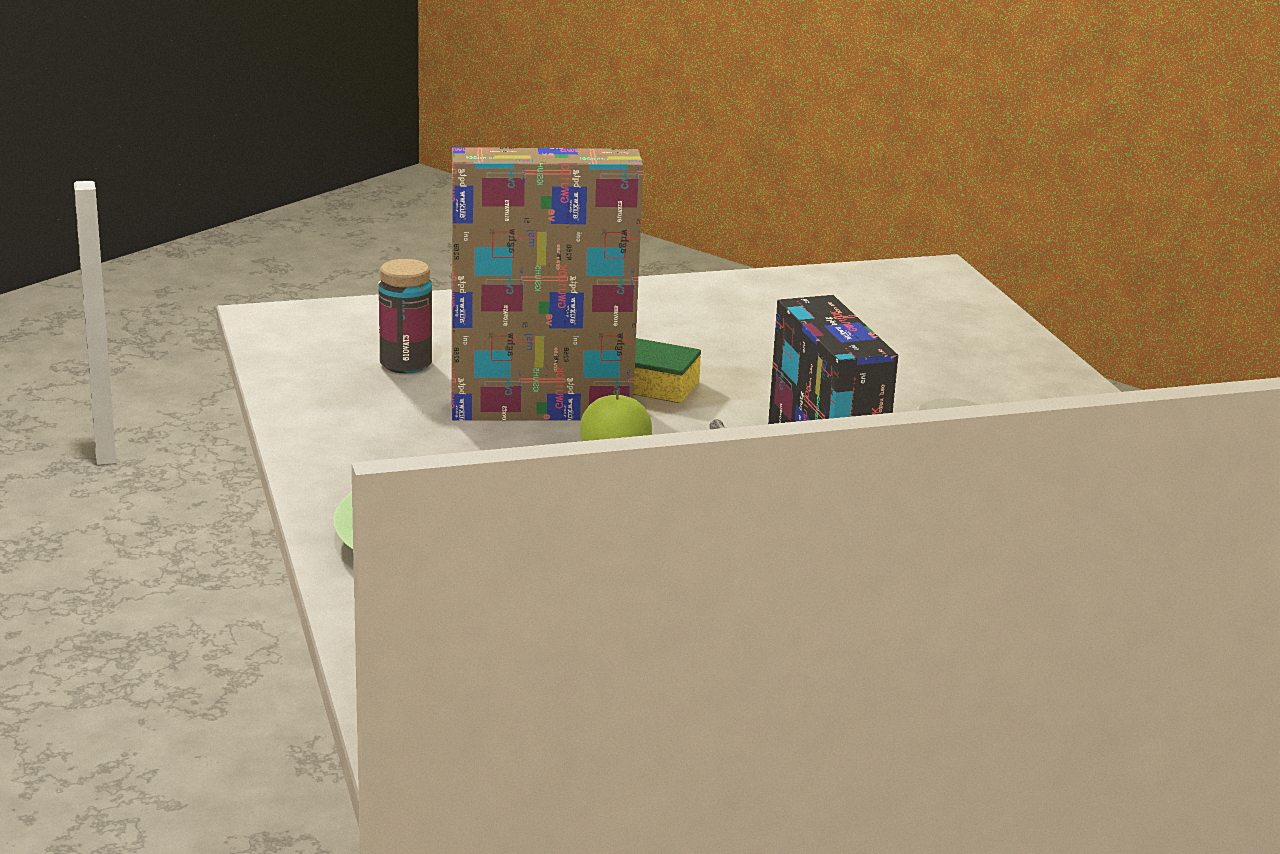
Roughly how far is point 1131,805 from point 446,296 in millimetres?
1184

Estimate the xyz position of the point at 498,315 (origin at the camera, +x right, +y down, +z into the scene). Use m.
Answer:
(-0.153, -0.121, 2.233)

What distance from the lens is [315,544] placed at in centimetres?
201.6

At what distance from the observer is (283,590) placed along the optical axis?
3.44 meters

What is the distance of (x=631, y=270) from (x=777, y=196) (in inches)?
102.68

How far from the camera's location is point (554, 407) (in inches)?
90.02

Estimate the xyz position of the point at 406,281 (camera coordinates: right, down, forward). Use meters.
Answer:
(-0.265, -0.165, 2.340)

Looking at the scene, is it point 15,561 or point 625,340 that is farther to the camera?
point 15,561

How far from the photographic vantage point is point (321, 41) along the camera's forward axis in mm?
5094

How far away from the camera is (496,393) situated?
2.27m

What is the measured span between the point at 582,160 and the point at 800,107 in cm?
256.1

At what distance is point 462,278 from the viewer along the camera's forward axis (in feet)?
7.25

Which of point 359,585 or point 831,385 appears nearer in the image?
point 359,585

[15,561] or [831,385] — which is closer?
[831,385]

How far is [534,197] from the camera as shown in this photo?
7.150 feet

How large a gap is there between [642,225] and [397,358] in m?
2.74

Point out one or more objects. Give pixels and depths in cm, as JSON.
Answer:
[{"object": "jar", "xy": [405, 316], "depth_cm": 235.6}]

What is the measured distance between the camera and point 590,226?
2199mm
